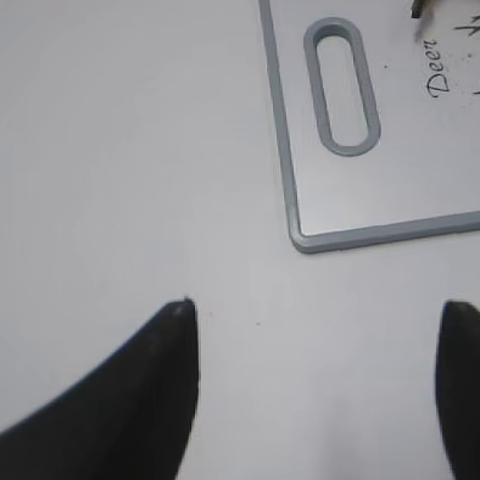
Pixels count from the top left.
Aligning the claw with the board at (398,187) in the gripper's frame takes 5.5 cm to the right and 5.6 cm down.
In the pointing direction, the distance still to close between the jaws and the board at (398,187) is 24.1 cm.
